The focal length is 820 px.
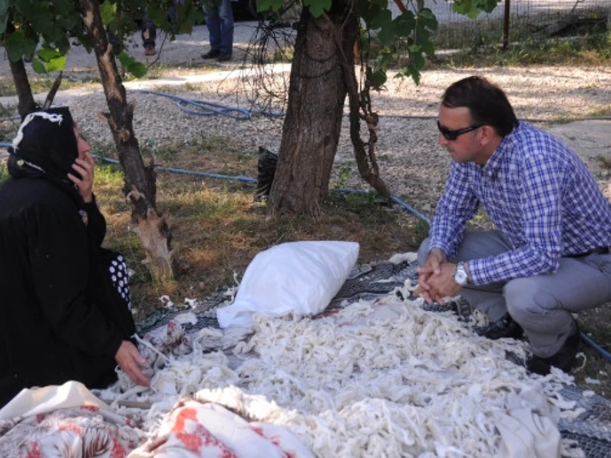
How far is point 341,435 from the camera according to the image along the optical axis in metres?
2.57

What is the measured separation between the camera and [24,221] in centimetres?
275

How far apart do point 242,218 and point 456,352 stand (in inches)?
83.1

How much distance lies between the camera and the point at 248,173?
6.21 metres

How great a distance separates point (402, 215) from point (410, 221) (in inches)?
4.6

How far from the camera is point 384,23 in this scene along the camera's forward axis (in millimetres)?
4416

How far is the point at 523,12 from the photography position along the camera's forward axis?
1325 cm

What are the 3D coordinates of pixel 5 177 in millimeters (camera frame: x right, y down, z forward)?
(-2331, -399, 6263)

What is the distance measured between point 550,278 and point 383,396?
2.77 ft

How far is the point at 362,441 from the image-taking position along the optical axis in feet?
8.36

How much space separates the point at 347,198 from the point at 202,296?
4.87 ft

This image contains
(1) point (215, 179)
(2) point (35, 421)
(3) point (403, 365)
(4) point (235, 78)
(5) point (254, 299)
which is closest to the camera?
(2) point (35, 421)

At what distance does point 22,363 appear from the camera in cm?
292

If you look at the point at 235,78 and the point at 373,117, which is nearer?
the point at 373,117

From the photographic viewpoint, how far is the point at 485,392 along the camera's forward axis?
2.92 m

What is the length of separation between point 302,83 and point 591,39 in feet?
24.9

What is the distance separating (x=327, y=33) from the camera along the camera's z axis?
4721 mm

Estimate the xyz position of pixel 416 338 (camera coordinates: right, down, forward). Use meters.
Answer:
(0.46, 0.45, 3.40)

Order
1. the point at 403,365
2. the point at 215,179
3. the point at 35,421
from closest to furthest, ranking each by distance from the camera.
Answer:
1. the point at 35,421
2. the point at 403,365
3. the point at 215,179

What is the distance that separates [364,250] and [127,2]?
1937 mm

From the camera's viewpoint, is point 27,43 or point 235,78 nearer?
point 27,43

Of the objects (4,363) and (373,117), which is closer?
(4,363)

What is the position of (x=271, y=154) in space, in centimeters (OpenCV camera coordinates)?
(-23, -50, 540)
